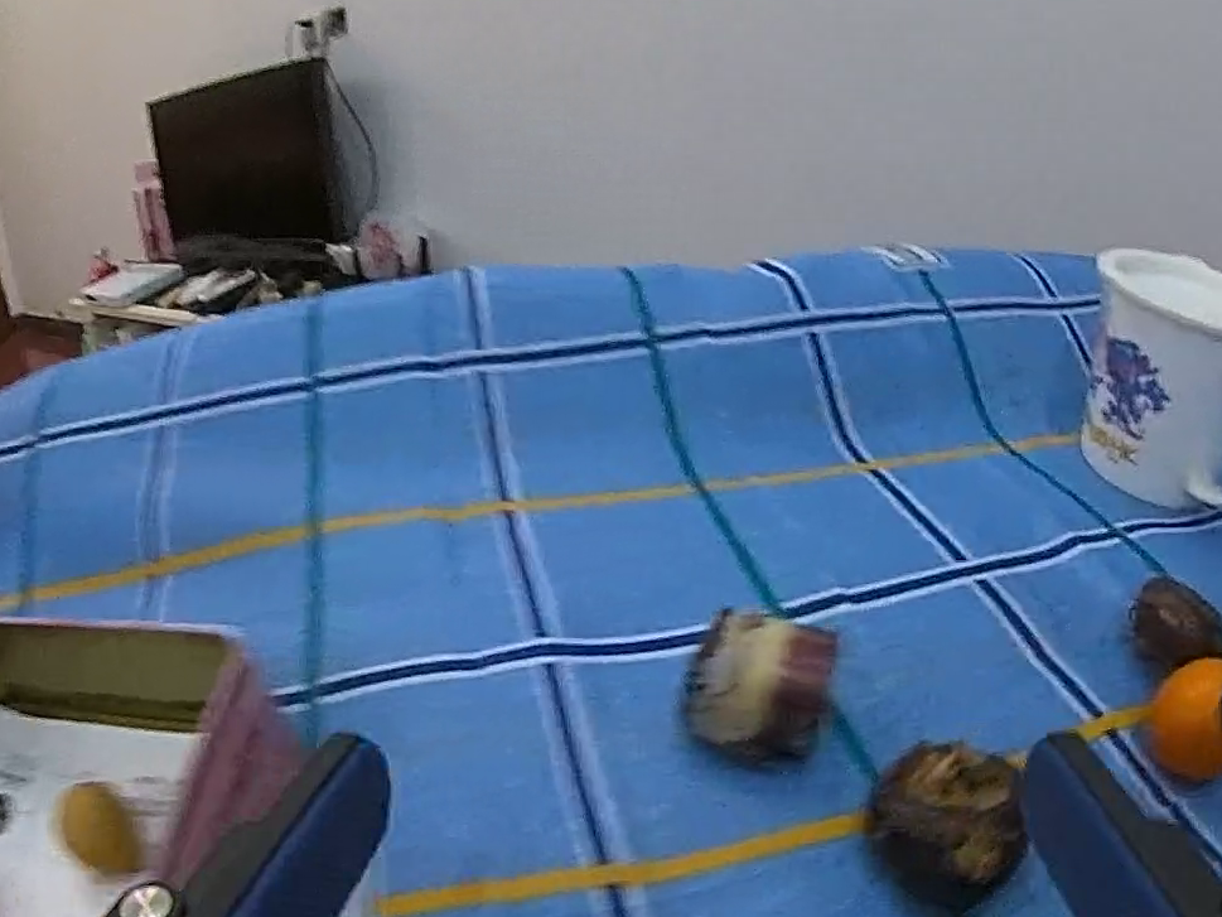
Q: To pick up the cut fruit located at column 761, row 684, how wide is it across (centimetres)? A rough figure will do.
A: 4 cm
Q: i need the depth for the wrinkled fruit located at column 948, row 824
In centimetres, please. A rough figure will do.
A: 16 cm
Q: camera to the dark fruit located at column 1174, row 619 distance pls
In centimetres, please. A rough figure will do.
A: 22 cm
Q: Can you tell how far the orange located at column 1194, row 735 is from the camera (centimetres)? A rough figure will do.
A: 18 cm
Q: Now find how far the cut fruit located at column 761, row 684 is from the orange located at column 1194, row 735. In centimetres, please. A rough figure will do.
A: 13 cm
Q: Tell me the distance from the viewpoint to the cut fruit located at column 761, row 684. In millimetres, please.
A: 192 mm
